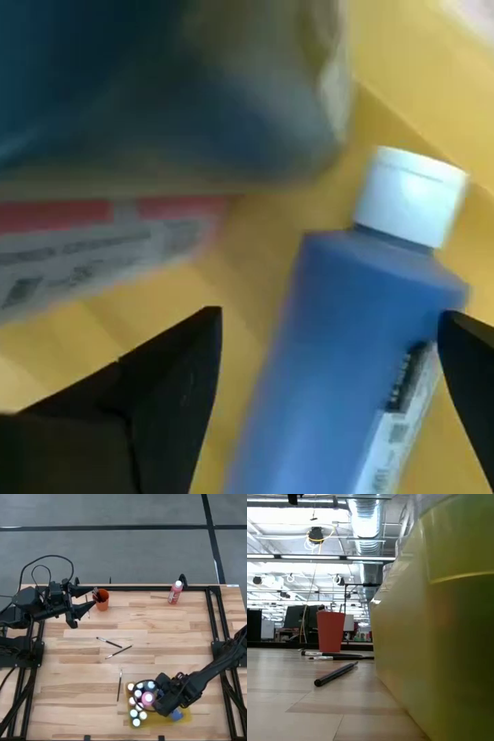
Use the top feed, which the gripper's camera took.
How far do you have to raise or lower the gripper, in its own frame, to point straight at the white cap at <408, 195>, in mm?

27 millimeters up

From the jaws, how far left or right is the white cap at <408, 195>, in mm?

21 millimeters to the right

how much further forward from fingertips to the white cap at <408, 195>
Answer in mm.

21 millimeters

